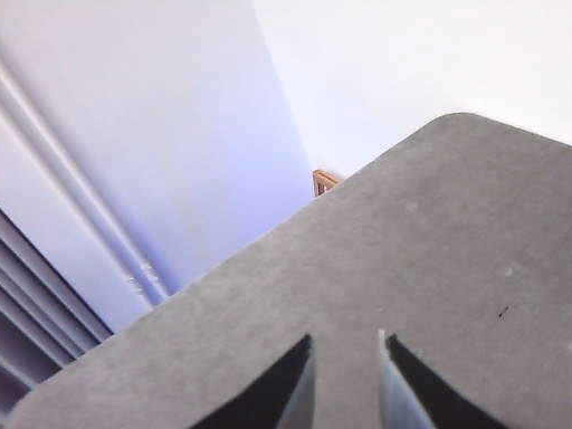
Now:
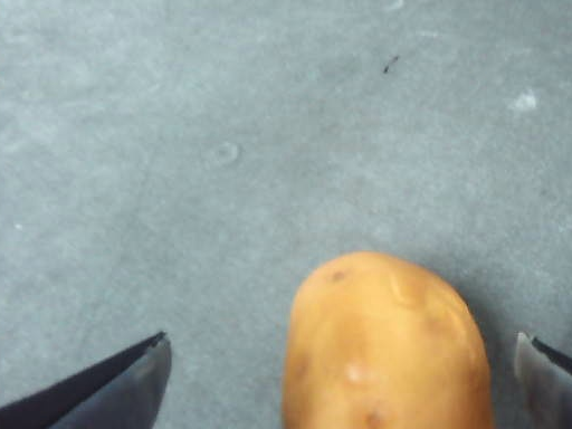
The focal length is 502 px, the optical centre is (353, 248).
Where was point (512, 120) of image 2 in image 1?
[565, 355]
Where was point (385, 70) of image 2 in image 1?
[500, 315]
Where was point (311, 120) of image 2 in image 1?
[459, 340]
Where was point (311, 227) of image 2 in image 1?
hidden
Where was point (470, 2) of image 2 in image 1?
[550, 277]
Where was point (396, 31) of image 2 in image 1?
[507, 291]
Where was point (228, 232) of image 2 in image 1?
hidden
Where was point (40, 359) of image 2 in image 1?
out of view
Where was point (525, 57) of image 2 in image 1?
out of view
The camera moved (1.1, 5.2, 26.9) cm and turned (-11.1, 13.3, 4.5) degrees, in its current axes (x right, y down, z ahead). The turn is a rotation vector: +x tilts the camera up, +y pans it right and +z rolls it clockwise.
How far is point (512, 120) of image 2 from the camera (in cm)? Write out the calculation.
Same point in image 1: (565, 355)
Lens distortion: small
Corrected for the turn = (565, 355) rotated by (11.1, -13.3, -4.5) degrees = (438, 241)
Shift in y = 241 - 120 = 121 px
Pixels from centre = 241 - 248 = -7 px
Depth = (focal length * move down - pixels from centre * move ahead) / shift = (502 * 5.2 - (-7) * 26.9) / 121 = (2610.4 - (-188.3)) / 121 = 2798.7 / 121 = 23.1 cm
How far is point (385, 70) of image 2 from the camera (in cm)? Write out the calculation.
Same point in image 1: (500, 315)
Lens distortion: small
Corrected for the turn = (500, 315) rotated by (11.1, -13.3, -4.5) degrees = (380, 210)
Shift in y = 210 - 70 = 140 px
Pixels from centre = 210 - 248 = -38 px
Depth = (focal length * move down - pixels from centre * move ahead) / shift = (502 * 5.2 - (-38) * 26.9) / 140 = (2610.4 - (-1022.2)) / 140 = 3632.6 / 140 = 25.9 cm
